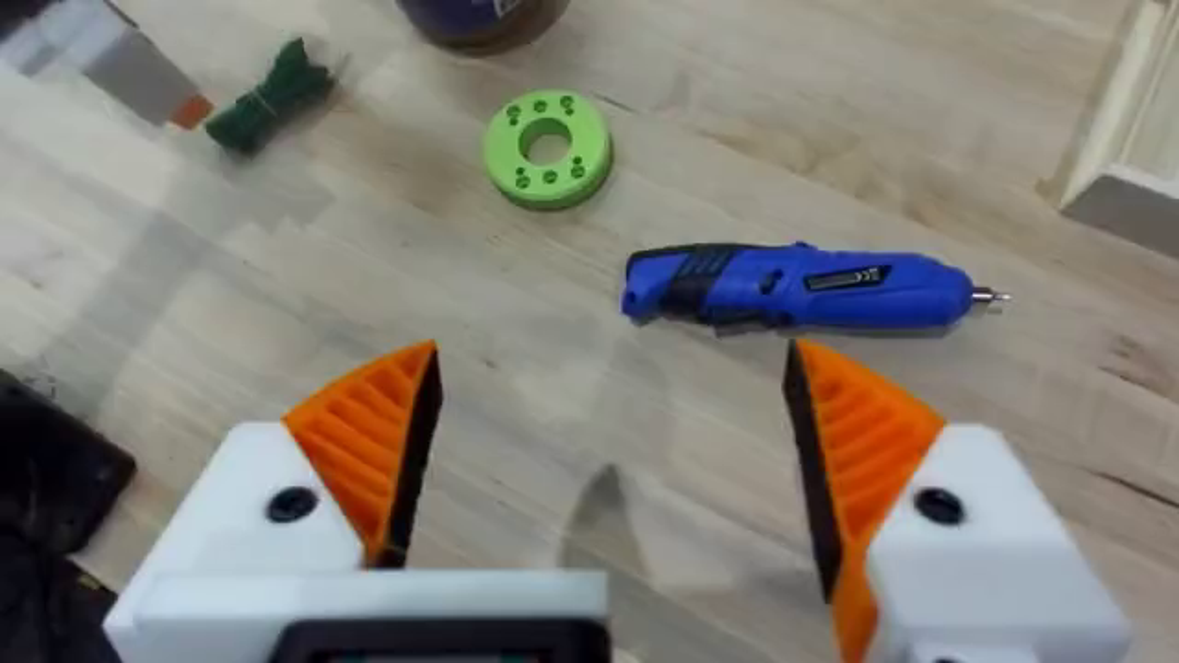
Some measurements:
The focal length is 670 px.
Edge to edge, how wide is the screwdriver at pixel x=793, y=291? 5.0 centimetres
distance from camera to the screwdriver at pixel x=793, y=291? 39.4 centimetres
